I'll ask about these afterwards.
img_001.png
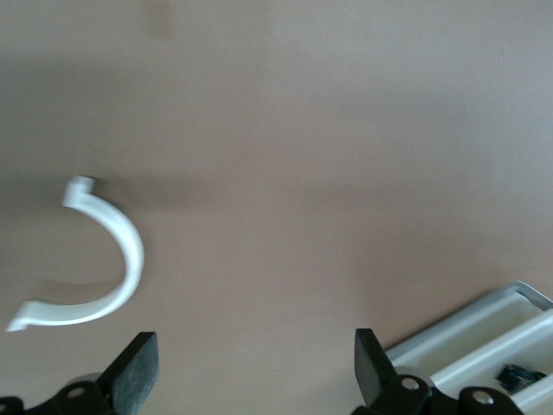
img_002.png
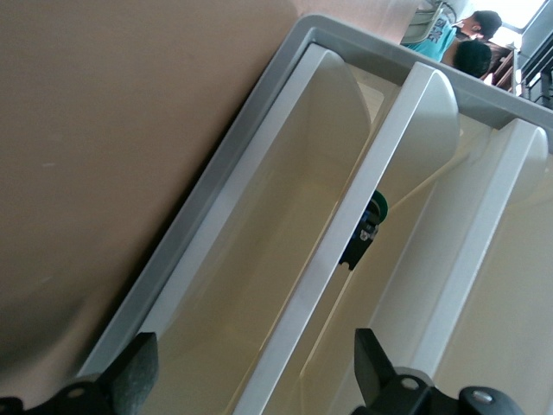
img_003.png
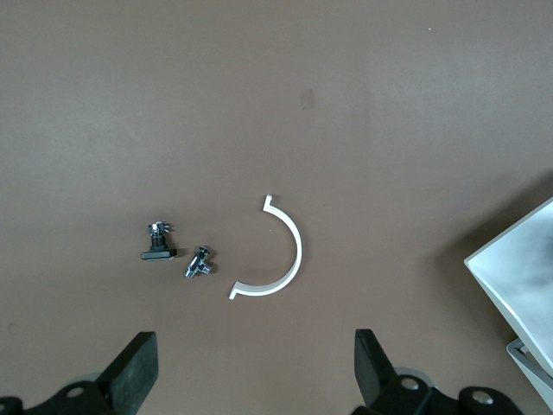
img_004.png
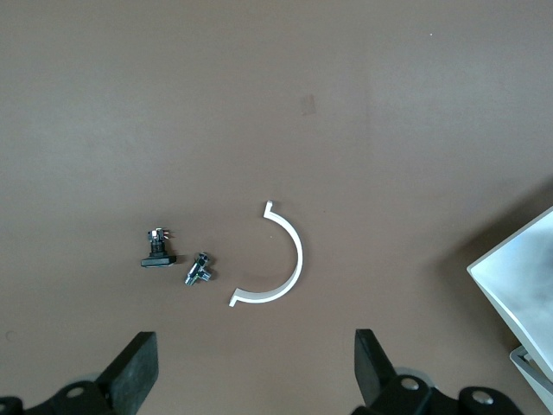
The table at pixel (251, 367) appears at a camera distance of 616mm.
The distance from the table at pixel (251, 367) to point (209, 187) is 339mm.
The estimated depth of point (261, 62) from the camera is 519mm.
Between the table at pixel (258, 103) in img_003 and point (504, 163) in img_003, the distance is 411mm.
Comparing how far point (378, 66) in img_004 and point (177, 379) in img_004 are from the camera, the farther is point (177, 379) in img_004.
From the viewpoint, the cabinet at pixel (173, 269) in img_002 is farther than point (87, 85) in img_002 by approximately 91mm.
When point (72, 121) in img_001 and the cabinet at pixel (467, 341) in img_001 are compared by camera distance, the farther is the cabinet at pixel (467, 341) in img_001.
